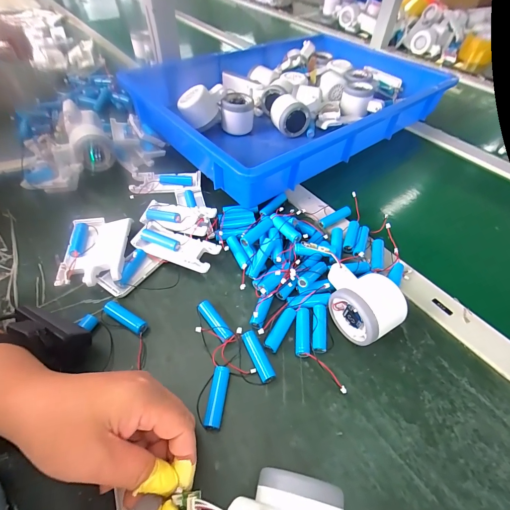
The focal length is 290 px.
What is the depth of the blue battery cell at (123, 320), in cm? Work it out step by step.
Edge pixels: (105, 304), (145, 331)
Real size: about 5.2 cm
Apparent size = sqrt((145 - 105)^2 + (331 - 304)^2) = 48 px
Depth = focal length * real size / apparent size = 290 * 5.2 / 48 = 31.4 cm
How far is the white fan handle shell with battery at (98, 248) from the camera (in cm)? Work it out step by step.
Edge pixels: (54, 285), (132, 220)
Real size: about 12.6 cm
Apparent size = sqrt((132 - 54)^2 + (285 - 220)^2) = 102 px
Depth = focal length * real size / apparent size = 290 * 12.6 / 102 = 35.8 cm
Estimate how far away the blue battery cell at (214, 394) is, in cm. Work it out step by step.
Edge pixels: (223, 366), (210, 429)
Real size: about 5.9 cm
Apparent size = sqrt((223 - 210)^2 + (429 - 366)^2) = 64 px
Depth = focal length * real size / apparent size = 290 * 5.9 / 64 = 26.7 cm
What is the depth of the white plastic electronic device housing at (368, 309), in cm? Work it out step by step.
Edge pixels: (368, 273), (367, 345)
Real size: about 7.6 cm
Apparent size = sqrt((368 - 367)^2 + (345 - 273)^2) = 72 px
Depth = focal length * real size / apparent size = 290 * 7.6 / 72 = 30.6 cm
